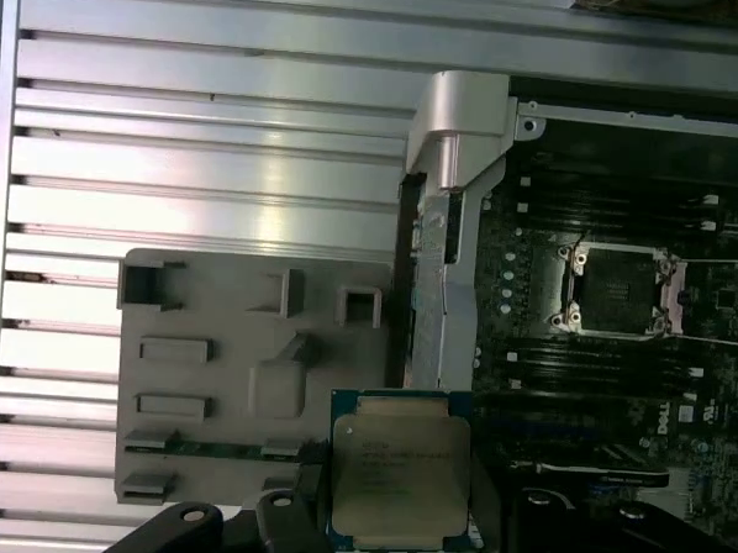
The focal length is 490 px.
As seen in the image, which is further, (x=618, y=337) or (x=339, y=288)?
(x=618, y=337)

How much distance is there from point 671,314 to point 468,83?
10.77 inches

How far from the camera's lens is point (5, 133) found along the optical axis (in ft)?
1.30

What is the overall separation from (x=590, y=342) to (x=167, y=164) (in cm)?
37.5

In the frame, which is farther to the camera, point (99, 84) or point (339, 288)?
point (99, 84)

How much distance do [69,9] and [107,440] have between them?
35.5 cm

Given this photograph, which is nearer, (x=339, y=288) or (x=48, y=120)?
(x=339, y=288)

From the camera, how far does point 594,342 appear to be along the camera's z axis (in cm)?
39.3

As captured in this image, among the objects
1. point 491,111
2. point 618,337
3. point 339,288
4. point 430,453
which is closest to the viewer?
point 430,453

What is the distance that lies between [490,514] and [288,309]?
10.27 inches

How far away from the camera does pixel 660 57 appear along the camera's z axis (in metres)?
0.41

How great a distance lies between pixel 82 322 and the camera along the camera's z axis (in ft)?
1.32

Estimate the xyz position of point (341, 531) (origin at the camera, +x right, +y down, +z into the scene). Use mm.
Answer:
(-8, 78, 148)

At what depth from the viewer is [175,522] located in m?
0.10

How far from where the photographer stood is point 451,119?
0.24 m

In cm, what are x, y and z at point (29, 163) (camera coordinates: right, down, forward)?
(-27.8, -9.3, 39.7)

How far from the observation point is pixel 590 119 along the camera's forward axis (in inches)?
9.45

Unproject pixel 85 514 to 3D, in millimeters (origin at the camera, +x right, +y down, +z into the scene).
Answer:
(-237, 199, 406)

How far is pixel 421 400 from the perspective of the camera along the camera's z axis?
0.15 m

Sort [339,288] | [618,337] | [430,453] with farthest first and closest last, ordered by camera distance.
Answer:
[618,337], [339,288], [430,453]

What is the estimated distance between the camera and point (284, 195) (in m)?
0.40

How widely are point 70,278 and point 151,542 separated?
1.238 feet

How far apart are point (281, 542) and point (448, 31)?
413 mm
